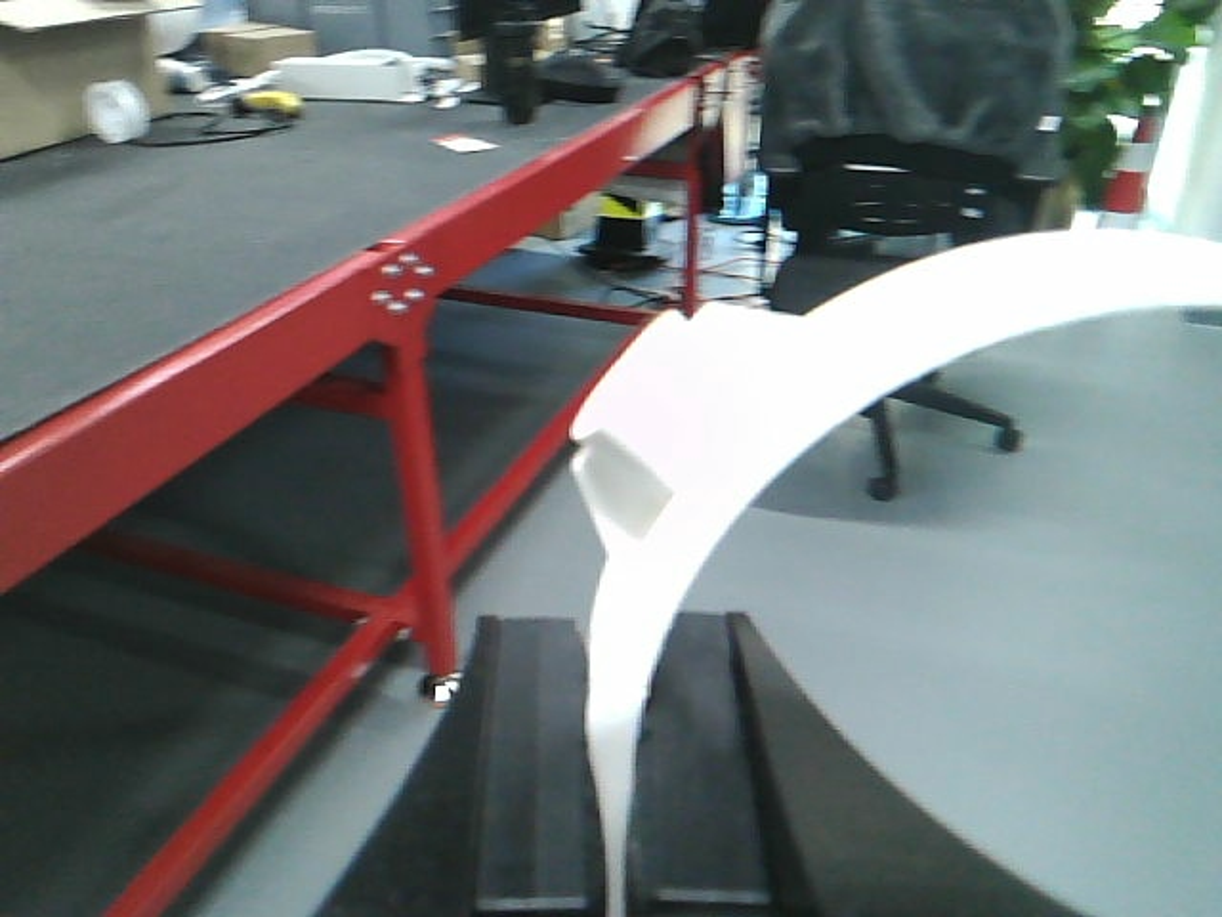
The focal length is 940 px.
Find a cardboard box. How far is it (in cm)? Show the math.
Position in the image: (243, 48)
Edge pixels: (208, 57), (313, 36)
Span in pixels = √((313 − 208)² + (57 − 36)²) = 107 px
Physical span ≈ 24.7 cm
Depth = focal length × physical span / span in pixels = 940 × 24.7 / 107 = 217.0 cm
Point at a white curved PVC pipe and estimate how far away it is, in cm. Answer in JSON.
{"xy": [718, 396], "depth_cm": 10.7}
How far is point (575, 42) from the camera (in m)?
2.497
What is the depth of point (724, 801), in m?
0.085
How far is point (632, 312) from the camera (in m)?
2.537
